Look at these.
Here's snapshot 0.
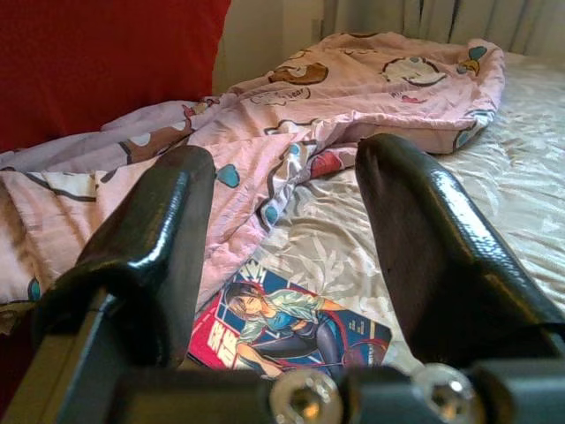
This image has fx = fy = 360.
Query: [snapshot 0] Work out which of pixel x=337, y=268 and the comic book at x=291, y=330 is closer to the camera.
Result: the comic book at x=291, y=330
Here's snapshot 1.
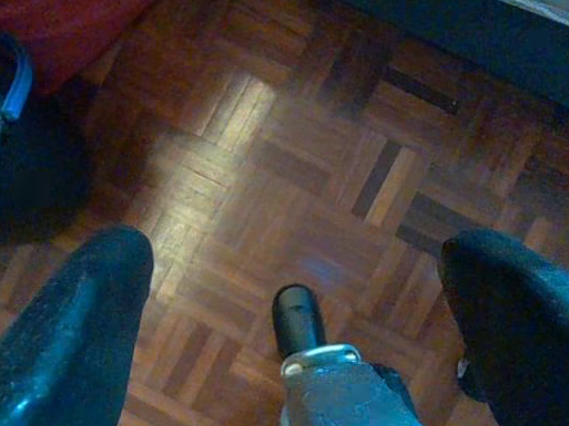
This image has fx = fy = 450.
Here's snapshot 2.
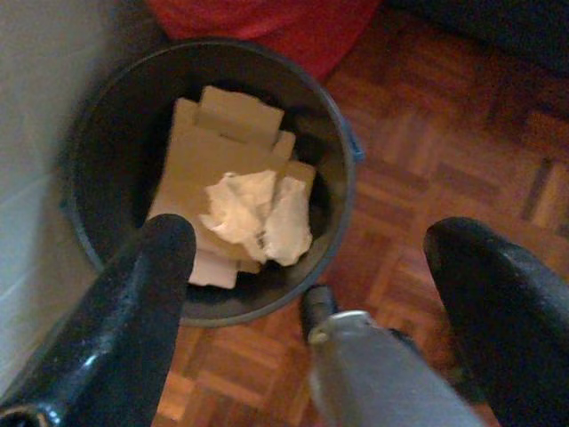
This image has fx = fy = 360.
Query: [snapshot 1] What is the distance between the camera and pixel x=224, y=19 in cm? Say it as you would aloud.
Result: sixty-seven centimetres
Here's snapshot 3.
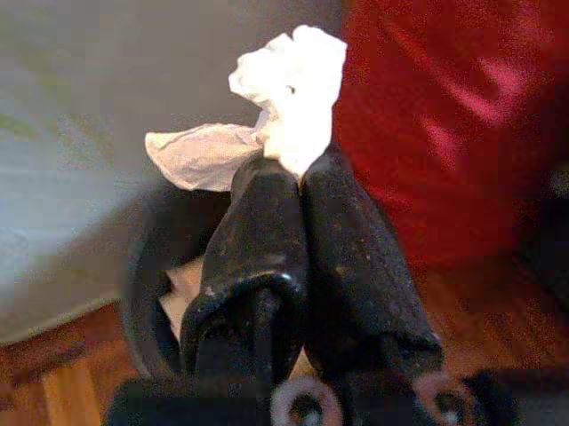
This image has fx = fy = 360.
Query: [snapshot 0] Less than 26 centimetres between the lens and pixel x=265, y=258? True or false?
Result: false
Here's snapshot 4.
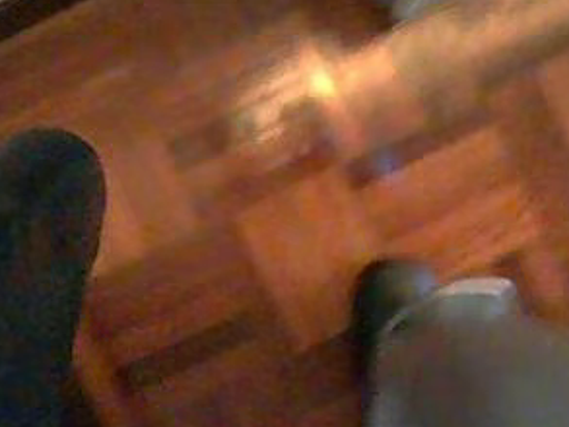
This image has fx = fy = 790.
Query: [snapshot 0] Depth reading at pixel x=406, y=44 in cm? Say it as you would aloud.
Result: one hundred eighteen centimetres
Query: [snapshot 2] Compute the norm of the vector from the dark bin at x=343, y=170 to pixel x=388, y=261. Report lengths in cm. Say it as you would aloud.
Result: thirty-three centimetres
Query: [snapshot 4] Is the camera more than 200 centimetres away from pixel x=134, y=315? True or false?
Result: false
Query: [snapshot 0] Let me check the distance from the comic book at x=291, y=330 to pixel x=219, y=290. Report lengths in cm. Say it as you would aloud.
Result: ten centimetres
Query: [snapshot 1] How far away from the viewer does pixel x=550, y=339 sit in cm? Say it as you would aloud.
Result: seven centimetres
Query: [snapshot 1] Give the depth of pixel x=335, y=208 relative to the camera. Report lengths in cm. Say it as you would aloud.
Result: sixty-six centimetres
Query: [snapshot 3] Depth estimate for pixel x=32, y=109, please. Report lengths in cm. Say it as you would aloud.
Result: twenty-six centimetres
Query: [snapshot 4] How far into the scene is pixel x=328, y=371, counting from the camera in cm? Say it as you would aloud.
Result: sixty-five centimetres
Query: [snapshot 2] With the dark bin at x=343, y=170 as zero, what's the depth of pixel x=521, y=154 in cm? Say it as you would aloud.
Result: twenty-eight centimetres
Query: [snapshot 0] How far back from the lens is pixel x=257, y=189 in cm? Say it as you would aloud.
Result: fifty-five centimetres
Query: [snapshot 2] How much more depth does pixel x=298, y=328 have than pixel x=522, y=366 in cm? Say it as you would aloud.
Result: fifty-seven centimetres
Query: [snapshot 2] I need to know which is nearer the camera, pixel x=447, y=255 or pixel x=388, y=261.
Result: pixel x=447, y=255
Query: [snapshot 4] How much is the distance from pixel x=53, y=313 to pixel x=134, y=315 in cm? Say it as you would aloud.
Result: fifty-eight centimetres
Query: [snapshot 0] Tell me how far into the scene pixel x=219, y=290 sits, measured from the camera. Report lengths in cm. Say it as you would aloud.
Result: forty-five centimetres
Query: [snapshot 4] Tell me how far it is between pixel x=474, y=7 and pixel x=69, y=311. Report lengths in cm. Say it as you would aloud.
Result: fifty-seven centimetres
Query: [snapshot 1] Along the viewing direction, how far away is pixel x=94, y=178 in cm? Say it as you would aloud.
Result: sixty-six centimetres
